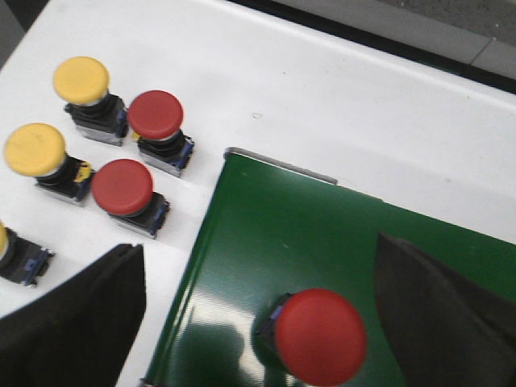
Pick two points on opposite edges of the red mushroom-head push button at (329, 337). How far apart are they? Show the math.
True size: about 3.8 cm
Edges: (274, 337), (366, 337)
Size in the image = 366 - 274 = 92 px
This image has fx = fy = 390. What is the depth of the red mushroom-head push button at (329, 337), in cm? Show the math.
Depth = focal length * true size / size in the image = 390 * 3.8 / 92 = 16.1 cm
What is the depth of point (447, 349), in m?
0.079
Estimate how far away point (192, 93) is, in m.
0.369
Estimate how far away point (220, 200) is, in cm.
26.2
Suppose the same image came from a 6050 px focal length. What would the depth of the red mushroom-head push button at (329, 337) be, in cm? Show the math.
Depth = focal length * true size / size in the image = 6050 * 3.8 / 92 = 249.9 cm
